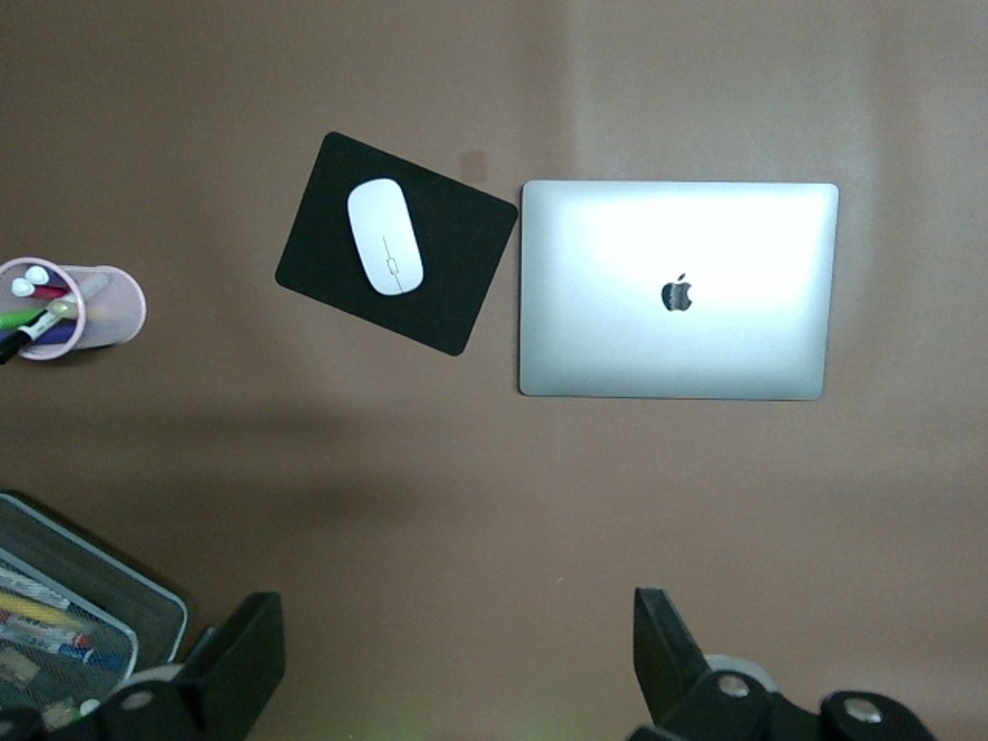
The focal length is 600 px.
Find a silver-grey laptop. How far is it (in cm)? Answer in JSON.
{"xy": [667, 289], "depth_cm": 58.7}
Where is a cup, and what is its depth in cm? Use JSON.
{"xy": [111, 315], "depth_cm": 57.4}
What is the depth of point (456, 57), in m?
0.572
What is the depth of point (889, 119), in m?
0.563
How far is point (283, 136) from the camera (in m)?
0.590
